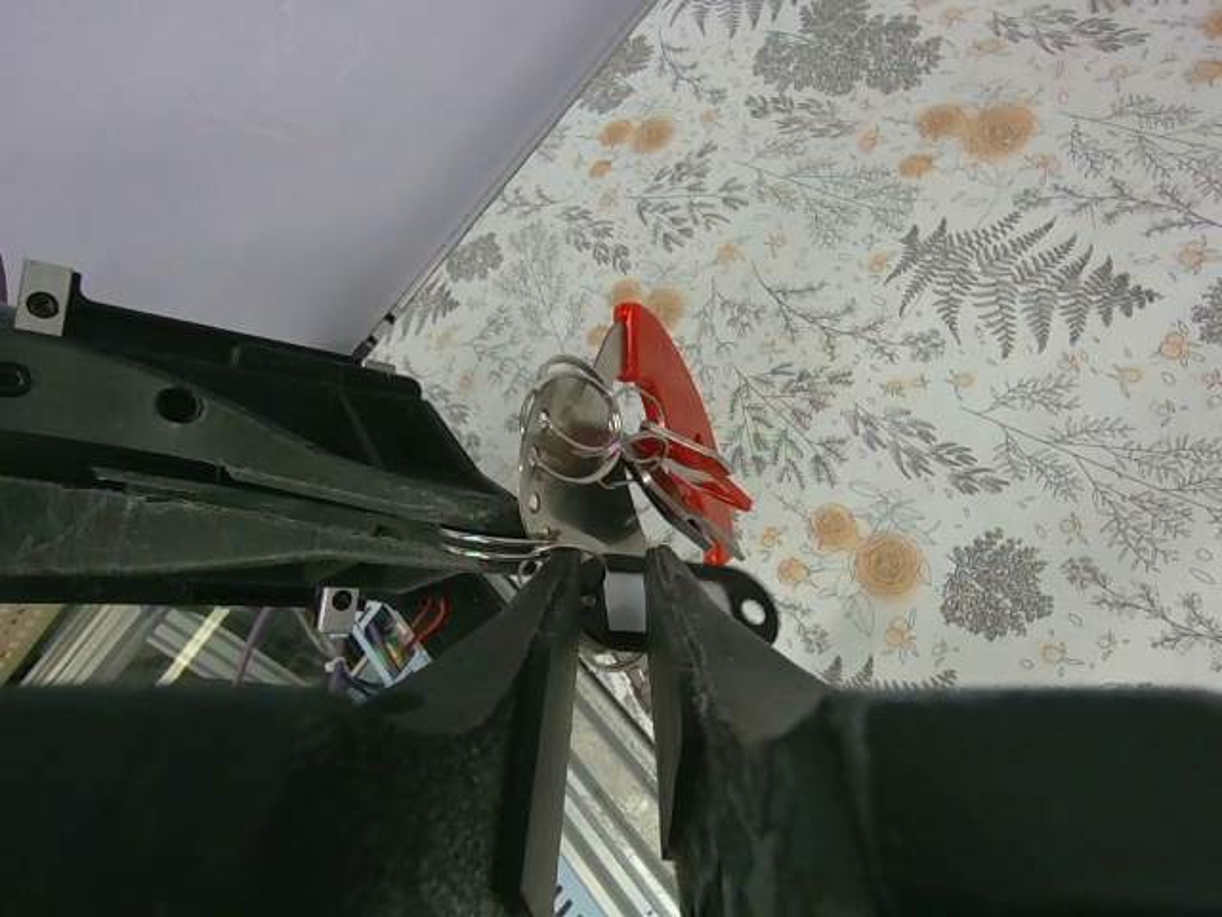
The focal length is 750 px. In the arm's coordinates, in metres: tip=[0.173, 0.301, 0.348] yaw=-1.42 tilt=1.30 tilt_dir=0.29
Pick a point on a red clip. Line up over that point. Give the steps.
Red clip: pixel (655, 367)
Where the gripper would land: (626, 566)
Error right in the image ≈ -0.001 m
Error up in the image ≈ 0.056 m
Image right, in the arm's axes = (cos(yaw), sin(yaw)) = (cos(-1.42), sin(-1.42)) = (0.150, -0.989)
Image up, in the arm's axes = (-sin(yaw), cos(yaw)) = (0.989, 0.150)
Move = error right × image right + error up × image up = -0.001 × (0.150, -0.989) + 0.056 × (0.989, 0.150) = (0.055, 0.009) m
New position = tip + move = (0.173, 0.301) + (0.055, 0.009) = (0.228, 0.310) m
Length of the move = √(0.055² + 0.009²) = 0.056 m
Lined up before the move (within 0.02 m)? 0.056 ≥ 0.02, so no
